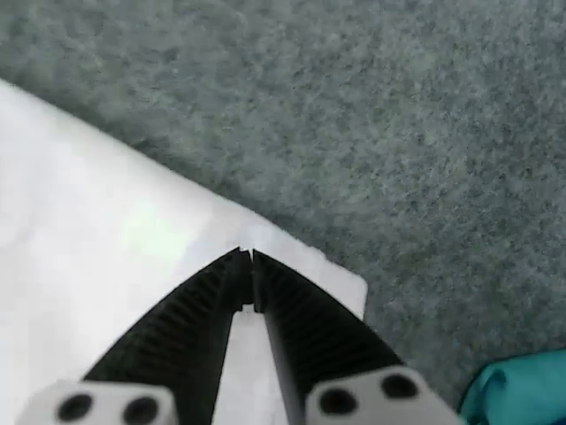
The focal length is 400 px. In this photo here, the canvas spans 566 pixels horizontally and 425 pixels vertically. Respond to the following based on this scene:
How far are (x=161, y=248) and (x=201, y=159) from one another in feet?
0.122

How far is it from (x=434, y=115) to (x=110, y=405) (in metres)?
0.149

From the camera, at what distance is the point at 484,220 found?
6.82 inches

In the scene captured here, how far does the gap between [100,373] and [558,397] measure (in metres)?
0.178

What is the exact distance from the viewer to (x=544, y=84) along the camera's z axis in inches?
6.57

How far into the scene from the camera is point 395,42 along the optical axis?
156 mm

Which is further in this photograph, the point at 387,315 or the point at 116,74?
the point at 387,315

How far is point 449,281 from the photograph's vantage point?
176mm

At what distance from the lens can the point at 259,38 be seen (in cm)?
15.0

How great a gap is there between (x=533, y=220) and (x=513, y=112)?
0.159 ft

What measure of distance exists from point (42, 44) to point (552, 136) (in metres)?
0.205

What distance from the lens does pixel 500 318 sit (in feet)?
0.599

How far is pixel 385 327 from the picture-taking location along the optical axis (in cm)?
17.6

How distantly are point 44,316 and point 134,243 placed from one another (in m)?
0.046

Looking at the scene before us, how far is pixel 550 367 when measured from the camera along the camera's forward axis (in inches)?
6.70

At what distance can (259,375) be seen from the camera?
6.61 inches

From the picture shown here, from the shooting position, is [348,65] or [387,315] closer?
[348,65]

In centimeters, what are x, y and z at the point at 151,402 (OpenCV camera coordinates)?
(-2.3, 3.5, 7.2)

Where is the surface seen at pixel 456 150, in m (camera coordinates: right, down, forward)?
(0.074, -0.023, 0.167)

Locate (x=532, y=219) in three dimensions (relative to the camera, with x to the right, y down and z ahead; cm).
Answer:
(11.1, 0.5, 17.6)
